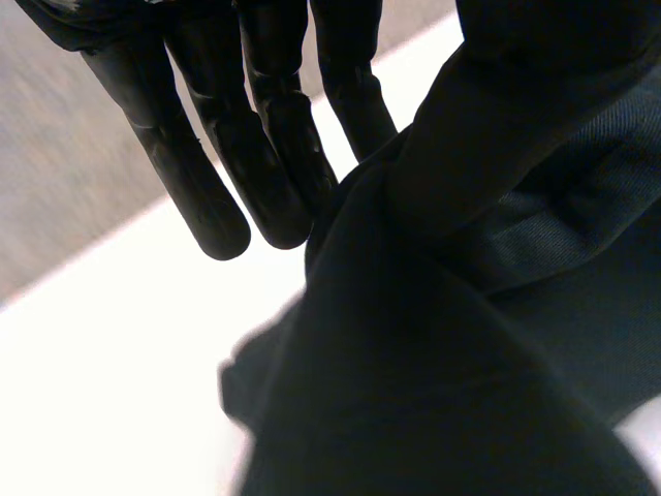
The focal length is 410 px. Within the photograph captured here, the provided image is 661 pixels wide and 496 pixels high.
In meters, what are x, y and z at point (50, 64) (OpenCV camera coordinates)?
(-0.378, -0.251, 0.540)

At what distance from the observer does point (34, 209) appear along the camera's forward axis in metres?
0.596

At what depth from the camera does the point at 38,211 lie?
0.600m

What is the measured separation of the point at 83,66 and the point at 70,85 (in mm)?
31

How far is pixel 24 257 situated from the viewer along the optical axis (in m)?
0.614

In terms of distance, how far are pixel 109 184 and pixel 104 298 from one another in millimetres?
212

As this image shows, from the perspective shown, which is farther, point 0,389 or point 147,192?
point 147,192

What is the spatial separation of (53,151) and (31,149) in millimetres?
25

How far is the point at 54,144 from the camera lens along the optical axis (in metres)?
0.577

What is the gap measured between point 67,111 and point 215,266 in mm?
338

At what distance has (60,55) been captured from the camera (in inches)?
21.29

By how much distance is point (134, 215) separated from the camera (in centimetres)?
67.1

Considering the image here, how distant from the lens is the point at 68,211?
2.032 feet

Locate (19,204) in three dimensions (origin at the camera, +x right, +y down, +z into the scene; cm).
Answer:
(-45.4, -6.9, 58.3)

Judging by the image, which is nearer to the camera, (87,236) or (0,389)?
(0,389)

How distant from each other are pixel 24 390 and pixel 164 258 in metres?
0.205

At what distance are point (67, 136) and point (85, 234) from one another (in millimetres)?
152

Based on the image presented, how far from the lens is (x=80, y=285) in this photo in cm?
57.0

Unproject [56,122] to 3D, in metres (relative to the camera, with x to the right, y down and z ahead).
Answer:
(-0.389, -0.183, 0.568)

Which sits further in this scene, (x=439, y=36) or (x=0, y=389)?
(x=439, y=36)

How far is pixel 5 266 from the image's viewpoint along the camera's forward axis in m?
0.606
